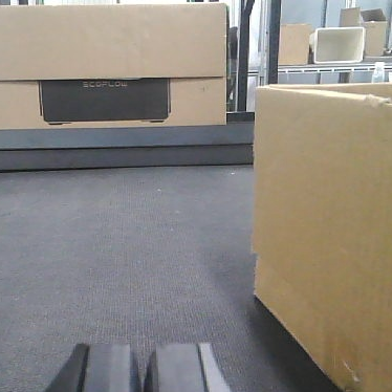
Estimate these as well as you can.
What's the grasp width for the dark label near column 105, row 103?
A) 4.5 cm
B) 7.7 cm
B
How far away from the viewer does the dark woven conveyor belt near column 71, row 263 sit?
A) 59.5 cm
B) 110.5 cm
A
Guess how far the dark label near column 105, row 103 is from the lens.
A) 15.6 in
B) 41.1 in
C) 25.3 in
B
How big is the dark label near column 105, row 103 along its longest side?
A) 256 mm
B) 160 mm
A
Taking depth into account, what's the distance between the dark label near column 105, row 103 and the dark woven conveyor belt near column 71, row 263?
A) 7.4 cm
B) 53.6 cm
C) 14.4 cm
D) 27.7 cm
B
